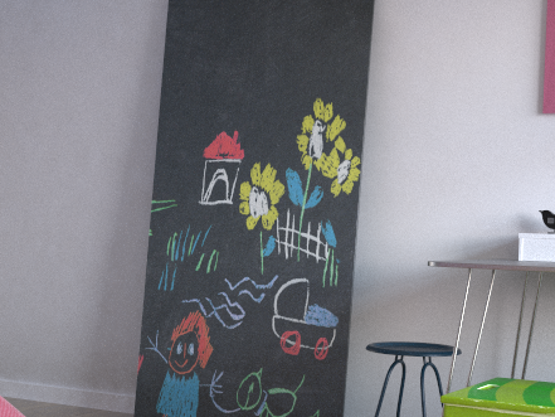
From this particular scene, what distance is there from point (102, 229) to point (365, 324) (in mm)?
1344

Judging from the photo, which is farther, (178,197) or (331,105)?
(178,197)

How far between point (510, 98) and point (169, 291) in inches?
62.1

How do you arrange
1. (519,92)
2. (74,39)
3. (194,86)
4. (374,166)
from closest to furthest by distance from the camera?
(519,92)
(374,166)
(194,86)
(74,39)

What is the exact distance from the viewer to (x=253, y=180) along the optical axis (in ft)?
14.7

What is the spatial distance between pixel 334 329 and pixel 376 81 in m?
0.98

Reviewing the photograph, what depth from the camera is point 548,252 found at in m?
3.84

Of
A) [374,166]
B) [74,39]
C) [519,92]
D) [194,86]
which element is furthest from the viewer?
[74,39]

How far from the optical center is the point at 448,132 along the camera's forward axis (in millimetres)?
4235

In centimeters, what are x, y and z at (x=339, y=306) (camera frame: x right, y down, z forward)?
(23, 37, 423)

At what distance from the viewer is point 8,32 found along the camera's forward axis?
17.4ft

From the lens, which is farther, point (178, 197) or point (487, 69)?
point (178, 197)

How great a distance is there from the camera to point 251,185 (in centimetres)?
449

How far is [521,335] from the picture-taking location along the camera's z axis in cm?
408

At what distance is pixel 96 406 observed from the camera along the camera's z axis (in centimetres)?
498

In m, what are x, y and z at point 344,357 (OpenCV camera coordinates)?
(0.25, 0.56, 4.20)

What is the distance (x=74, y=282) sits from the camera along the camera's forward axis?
16.6 ft

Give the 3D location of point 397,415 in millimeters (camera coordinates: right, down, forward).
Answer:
(422, 729, 3904)

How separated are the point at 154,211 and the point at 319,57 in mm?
954

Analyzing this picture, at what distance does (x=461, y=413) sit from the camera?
287 centimetres

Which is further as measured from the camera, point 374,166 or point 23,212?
point 23,212

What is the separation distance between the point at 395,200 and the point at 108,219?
4.54 feet

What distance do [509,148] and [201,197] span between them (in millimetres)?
1264
